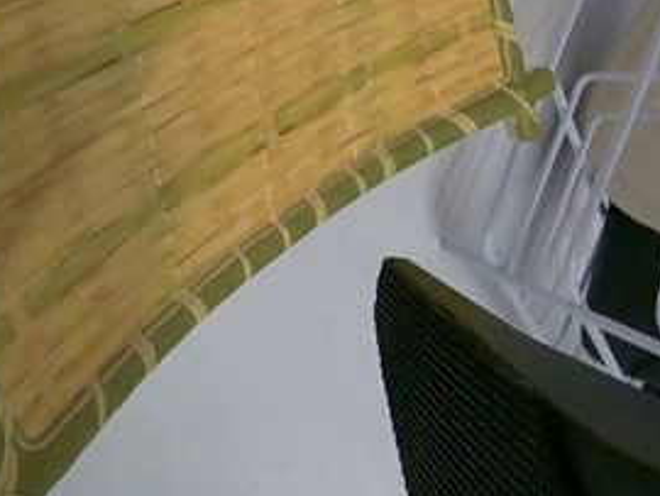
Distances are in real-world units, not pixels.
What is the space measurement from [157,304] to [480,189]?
0.185m

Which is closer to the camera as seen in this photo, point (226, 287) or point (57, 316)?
point (57, 316)

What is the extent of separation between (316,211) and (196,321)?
0.050 meters

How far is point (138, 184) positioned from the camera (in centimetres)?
17.6

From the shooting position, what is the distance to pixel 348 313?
280mm

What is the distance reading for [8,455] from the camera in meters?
0.143

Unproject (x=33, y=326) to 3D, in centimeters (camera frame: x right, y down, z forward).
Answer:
(-4.9, 1.3, 15.4)

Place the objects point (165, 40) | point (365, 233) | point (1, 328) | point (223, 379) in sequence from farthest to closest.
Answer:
point (365, 233) → point (223, 379) → point (165, 40) → point (1, 328)

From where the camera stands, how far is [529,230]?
398 mm

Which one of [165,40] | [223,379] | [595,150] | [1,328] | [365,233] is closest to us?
[1,328]

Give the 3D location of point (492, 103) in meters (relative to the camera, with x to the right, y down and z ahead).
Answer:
(0.045, -0.042, 0.282)

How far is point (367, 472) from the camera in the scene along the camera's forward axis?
321mm

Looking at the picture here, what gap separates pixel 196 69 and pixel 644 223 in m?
0.217

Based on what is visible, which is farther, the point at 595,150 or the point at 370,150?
the point at 595,150

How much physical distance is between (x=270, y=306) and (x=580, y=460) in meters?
0.163

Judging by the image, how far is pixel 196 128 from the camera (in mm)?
188

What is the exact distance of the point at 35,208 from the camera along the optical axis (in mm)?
152

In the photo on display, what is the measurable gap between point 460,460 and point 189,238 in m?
0.094

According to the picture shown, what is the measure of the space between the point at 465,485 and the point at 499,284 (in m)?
0.268

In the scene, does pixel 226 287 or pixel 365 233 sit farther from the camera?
pixel 365 233

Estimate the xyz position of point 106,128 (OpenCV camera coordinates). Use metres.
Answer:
(-0.039, -0.021, 0.165)

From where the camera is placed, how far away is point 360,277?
281mm

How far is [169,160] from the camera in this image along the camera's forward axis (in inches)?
7.20
